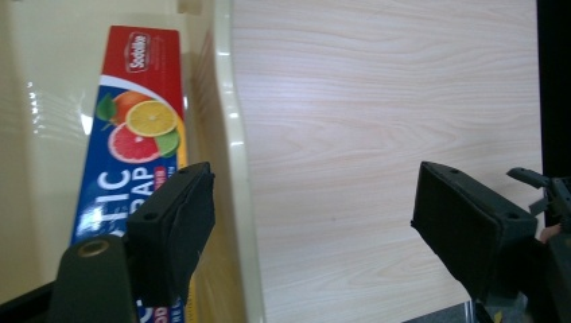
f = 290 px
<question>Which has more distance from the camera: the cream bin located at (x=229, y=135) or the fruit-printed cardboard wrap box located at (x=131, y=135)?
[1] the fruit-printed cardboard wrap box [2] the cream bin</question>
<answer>[1]</answer>
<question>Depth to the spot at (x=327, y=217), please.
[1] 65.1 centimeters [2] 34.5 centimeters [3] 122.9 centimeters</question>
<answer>[2]</answer>
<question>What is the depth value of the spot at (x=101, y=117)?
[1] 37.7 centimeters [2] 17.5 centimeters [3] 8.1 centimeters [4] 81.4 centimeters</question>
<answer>[2]</answer>
